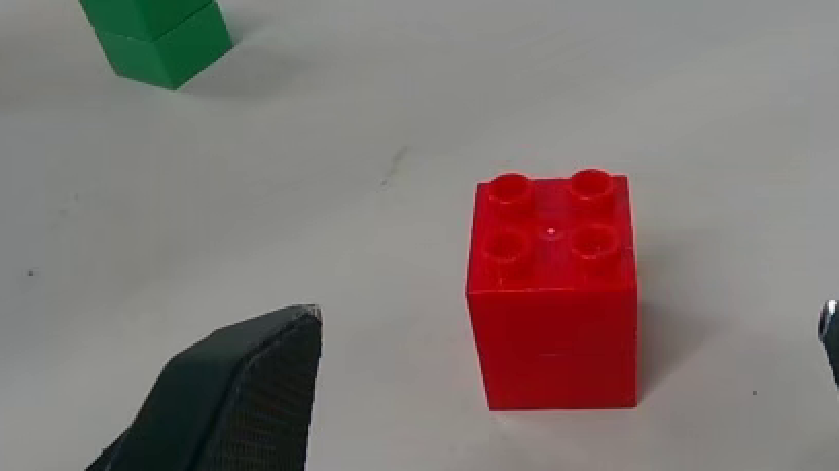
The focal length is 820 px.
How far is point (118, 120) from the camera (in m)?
0.261
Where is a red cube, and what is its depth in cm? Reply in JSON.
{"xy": [554, 288], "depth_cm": 14.0}
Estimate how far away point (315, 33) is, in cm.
28.6
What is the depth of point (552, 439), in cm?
15.4
